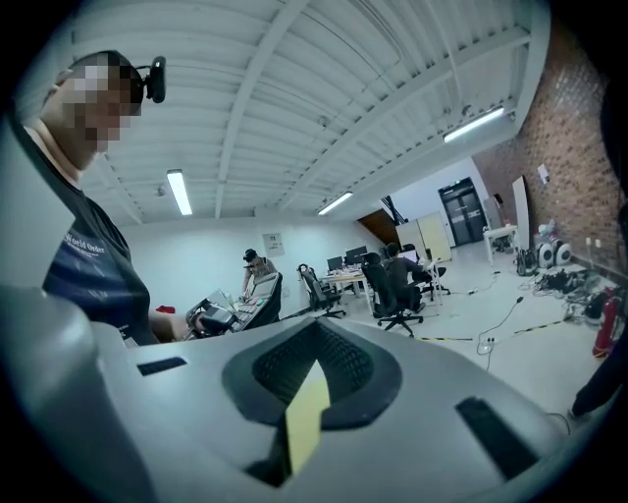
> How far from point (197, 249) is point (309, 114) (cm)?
317.2 centimetres.
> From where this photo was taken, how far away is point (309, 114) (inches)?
56.3 inches.
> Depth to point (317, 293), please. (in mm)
2578 millimetres.
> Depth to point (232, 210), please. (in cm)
328.2 centimetres.
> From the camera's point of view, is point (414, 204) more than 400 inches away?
No.
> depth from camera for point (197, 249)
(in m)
2.653 metres.
